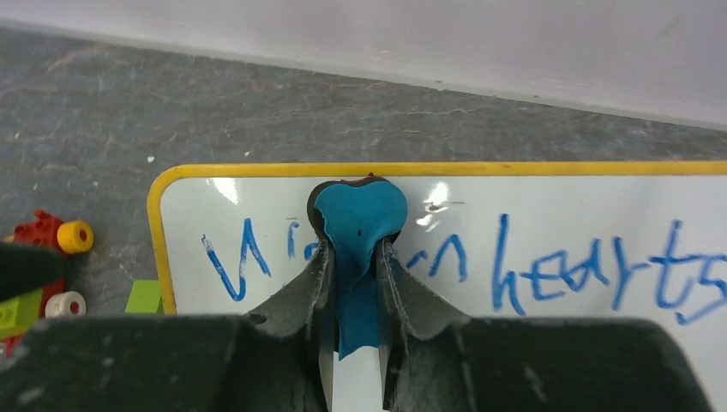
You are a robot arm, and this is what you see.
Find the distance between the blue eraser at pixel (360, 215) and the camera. 5.4 in.
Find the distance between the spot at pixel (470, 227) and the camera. 6.6 in.
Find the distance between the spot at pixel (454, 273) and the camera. 6.8 in.
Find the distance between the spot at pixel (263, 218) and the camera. 6.6 in.
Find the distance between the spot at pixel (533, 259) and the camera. 6.8 in.
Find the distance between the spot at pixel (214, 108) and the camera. 15.7 in.
